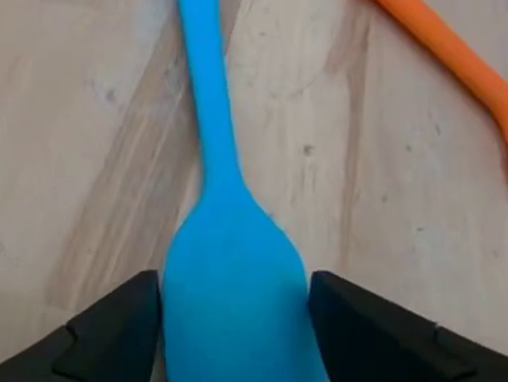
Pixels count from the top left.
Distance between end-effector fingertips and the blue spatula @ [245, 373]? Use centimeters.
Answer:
My estimate: 2.1 cm.
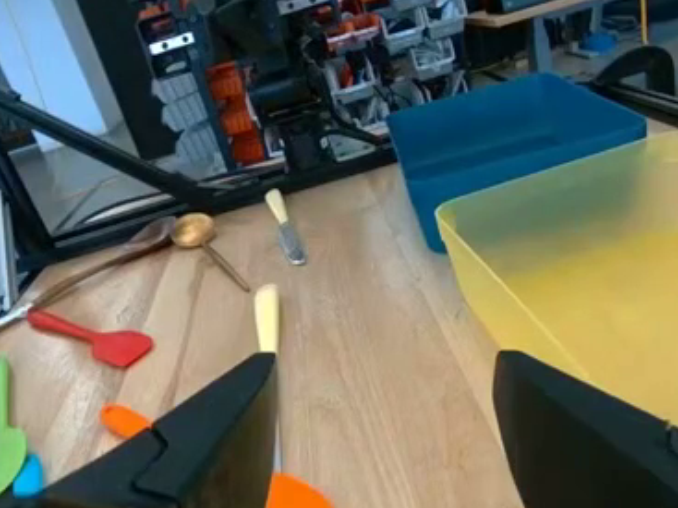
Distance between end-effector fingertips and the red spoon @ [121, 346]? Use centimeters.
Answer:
My estimate: 42.7 cm.
